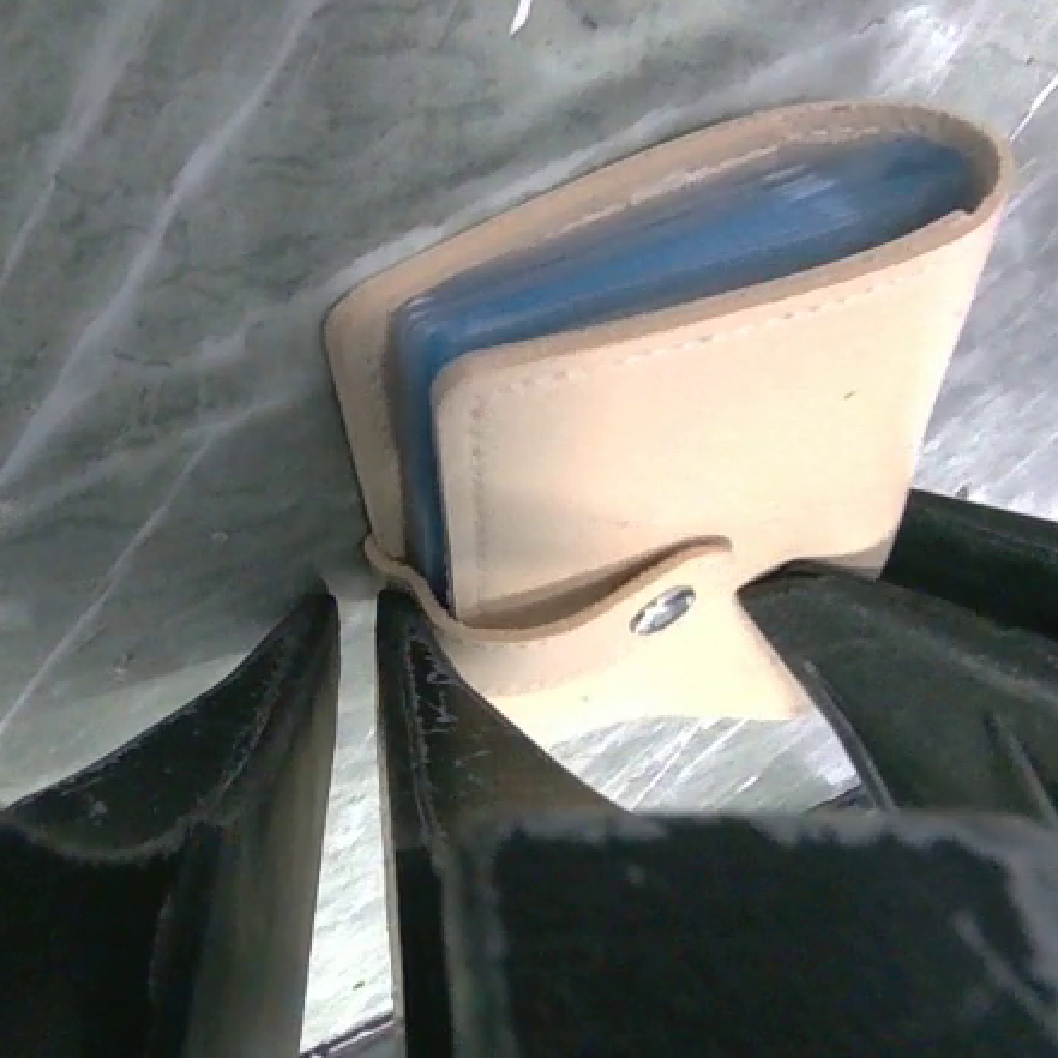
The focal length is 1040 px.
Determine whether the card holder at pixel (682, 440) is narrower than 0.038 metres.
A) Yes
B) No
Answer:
B) No
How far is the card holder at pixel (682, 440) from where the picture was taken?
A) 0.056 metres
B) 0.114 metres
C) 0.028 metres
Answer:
B) 0.114 metres
